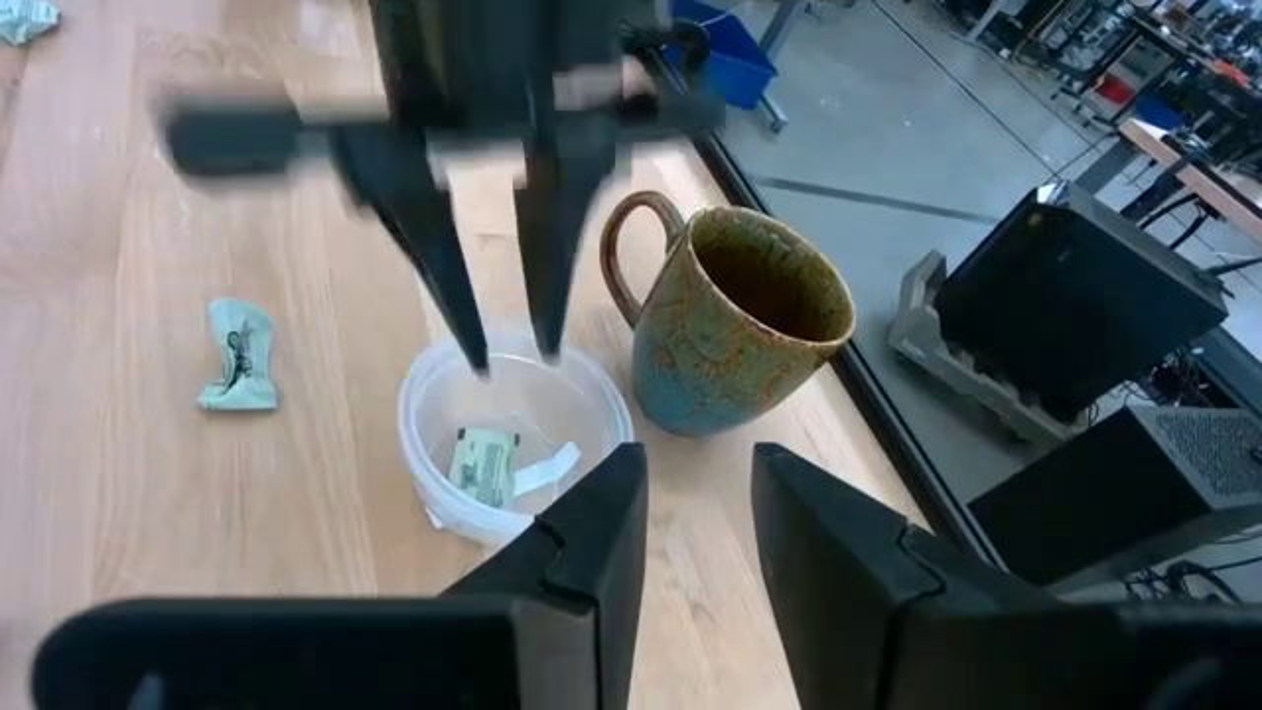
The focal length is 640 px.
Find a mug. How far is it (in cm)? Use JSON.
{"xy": [742, 322], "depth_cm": 29.0}
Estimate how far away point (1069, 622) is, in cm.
3.8
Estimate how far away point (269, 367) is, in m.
0.300
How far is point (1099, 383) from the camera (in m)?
1.950
